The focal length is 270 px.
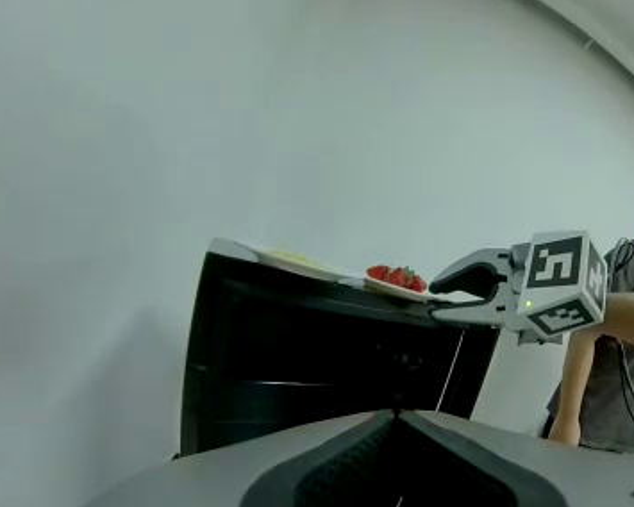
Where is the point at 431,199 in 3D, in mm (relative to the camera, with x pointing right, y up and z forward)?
(438, 224, 987)

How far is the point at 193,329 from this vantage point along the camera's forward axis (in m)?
0.253

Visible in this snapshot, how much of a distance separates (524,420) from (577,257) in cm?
137.4

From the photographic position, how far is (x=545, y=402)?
90.8cm

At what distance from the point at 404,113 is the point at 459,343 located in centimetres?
96.1

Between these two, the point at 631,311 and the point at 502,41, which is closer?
the point at 631,311

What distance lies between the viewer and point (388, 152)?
100.3 cm

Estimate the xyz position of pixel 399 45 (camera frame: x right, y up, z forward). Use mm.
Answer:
(301, 923, 999)

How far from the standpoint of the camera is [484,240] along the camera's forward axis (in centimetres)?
96.6

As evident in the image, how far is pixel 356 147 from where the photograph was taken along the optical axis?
3.323 feet

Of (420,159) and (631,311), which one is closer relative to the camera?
(631,311)

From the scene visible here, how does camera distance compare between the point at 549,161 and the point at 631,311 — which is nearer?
the point at 631,311

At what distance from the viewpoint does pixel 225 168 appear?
97.2cm

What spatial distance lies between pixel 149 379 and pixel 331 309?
826 mm

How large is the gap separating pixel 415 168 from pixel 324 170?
0.354m

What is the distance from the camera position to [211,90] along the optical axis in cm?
81.0

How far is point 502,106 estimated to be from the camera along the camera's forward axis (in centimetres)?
95.7

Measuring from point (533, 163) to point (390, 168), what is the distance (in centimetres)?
68.4

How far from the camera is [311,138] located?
1.026m

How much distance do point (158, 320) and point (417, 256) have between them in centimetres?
92.5

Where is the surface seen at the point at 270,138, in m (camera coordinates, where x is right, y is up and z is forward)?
(-0.189, 0.440, 1.037)
